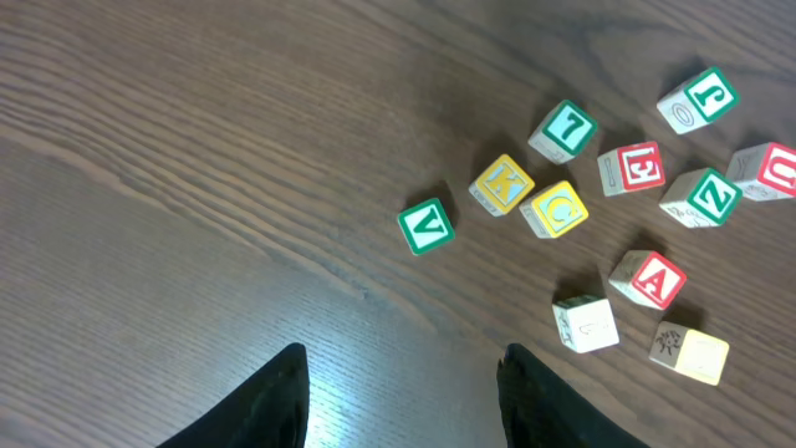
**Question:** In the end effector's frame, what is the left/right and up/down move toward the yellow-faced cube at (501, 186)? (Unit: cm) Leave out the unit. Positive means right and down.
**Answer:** [6.8, 2.4]

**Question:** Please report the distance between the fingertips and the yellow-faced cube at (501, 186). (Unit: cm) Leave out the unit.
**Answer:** 19.8

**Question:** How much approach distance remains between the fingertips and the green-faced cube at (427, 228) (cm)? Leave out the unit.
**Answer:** 17.0

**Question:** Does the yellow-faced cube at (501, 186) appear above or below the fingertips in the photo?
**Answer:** above

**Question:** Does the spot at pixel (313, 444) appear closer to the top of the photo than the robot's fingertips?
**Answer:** no

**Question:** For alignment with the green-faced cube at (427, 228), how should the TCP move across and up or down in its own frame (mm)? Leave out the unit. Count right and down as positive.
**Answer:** [18, 49]

